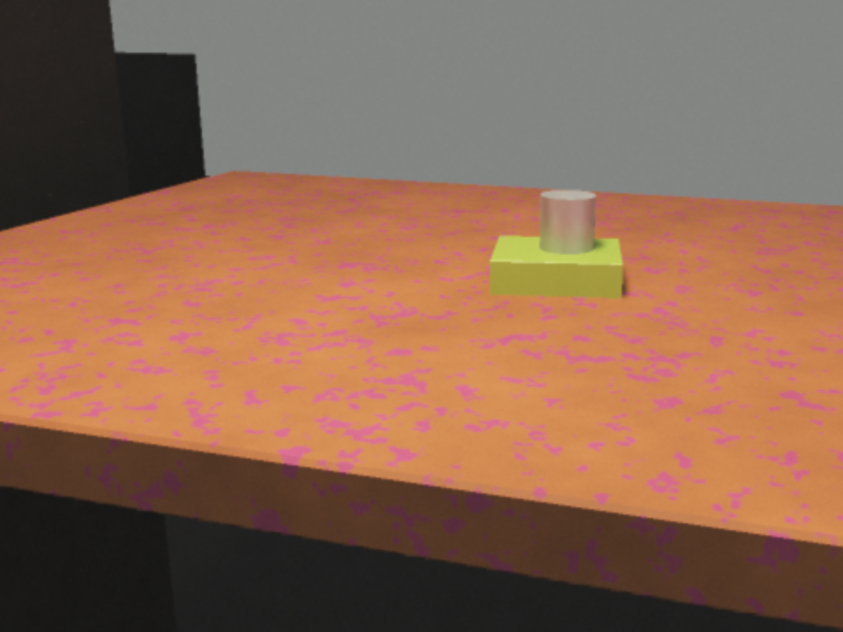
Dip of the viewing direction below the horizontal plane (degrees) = 17
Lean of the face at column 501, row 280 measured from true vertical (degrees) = 0
